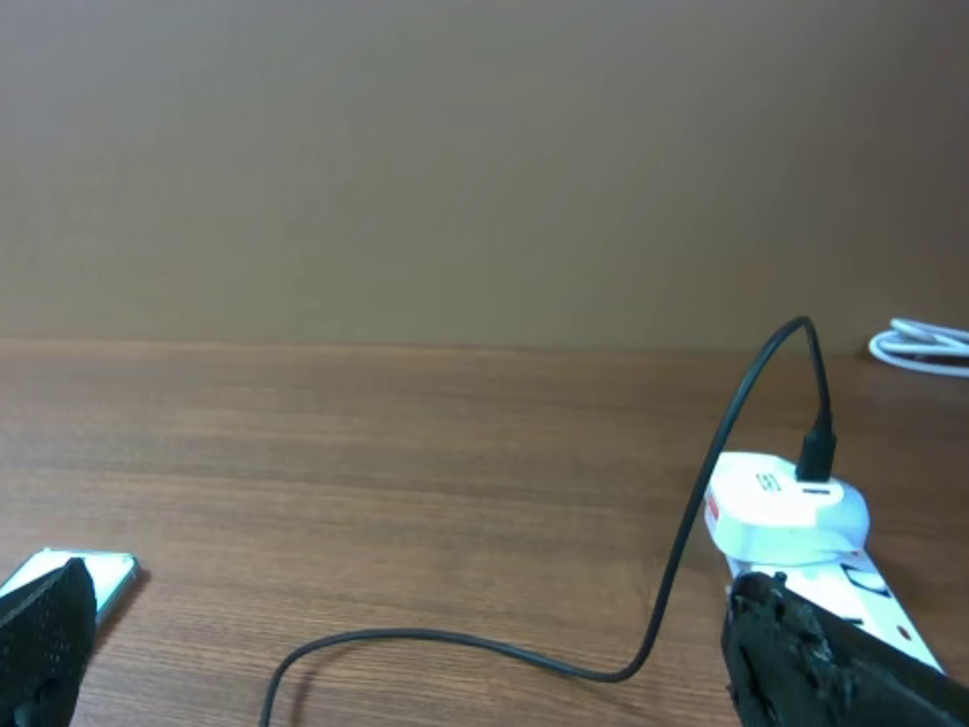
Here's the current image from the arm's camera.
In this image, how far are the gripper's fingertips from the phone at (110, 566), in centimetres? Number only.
33.1
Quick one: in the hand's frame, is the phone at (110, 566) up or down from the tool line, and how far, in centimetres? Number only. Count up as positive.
-18.6
